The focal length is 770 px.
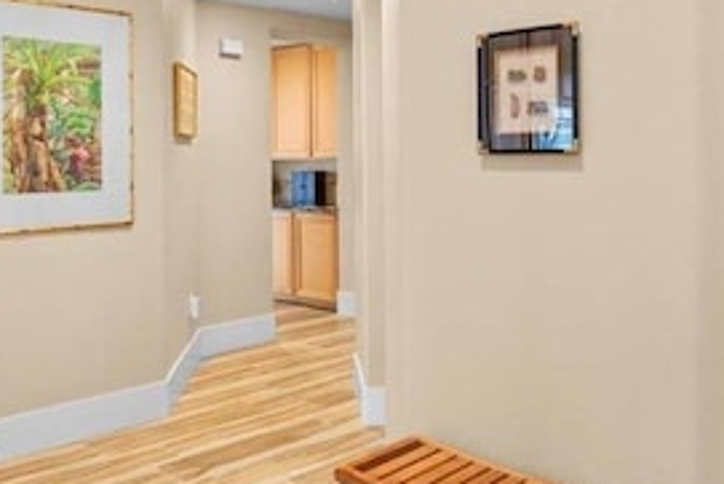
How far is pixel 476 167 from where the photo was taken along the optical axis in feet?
6.98

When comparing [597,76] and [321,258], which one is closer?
[597,76]

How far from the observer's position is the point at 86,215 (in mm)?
3527

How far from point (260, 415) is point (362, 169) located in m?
1.35

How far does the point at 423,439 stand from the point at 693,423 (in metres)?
0.73

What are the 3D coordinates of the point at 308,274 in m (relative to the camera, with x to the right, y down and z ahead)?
(-0.49, 0.25, 6.67)

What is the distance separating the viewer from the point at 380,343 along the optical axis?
3837mm

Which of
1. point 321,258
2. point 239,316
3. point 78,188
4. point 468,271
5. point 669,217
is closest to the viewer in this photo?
point 669,217

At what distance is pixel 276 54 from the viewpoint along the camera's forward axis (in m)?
6.36

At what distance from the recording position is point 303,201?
22.0ft

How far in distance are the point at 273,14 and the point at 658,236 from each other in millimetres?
3979

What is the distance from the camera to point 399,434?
2497mm

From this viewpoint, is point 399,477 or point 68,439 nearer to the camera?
point 399,477

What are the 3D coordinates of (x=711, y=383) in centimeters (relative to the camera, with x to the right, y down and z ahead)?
(72, 28, 177)

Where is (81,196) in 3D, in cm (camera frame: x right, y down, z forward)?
(-133, -22, 349)

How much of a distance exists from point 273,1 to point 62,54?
6.53ft

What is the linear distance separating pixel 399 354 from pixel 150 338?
185 cm

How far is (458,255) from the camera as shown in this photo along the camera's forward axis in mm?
2188

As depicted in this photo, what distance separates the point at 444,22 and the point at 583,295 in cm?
81

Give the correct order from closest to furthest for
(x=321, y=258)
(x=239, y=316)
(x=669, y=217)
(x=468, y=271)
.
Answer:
(x=669, y=217) → (x=468, y=271) → (x=239, y=316) → (x=321, y=258)

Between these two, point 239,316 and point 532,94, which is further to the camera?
point 239,316

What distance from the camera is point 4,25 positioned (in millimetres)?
3081

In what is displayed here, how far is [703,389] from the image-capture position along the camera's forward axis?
1806 millimetres
